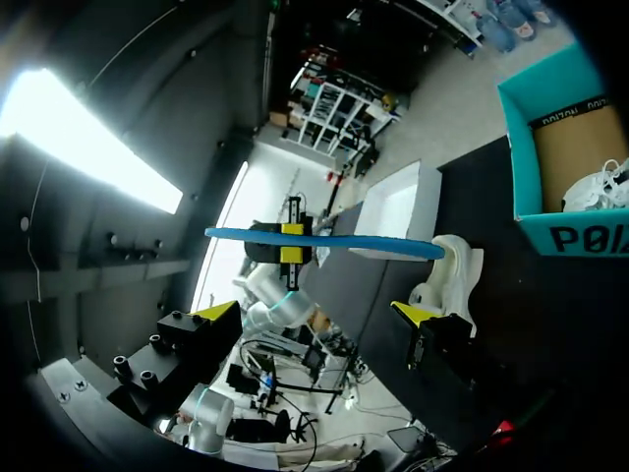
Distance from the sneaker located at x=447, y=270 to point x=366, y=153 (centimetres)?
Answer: 378.2 centimetres
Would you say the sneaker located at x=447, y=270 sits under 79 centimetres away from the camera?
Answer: yes
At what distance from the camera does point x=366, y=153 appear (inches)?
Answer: 147.5 inches
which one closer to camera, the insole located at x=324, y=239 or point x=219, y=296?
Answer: the insole located at x=324, y=239
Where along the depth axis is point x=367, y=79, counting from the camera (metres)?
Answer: 2.652 metres
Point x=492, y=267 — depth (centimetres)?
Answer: 30.7 centimetres
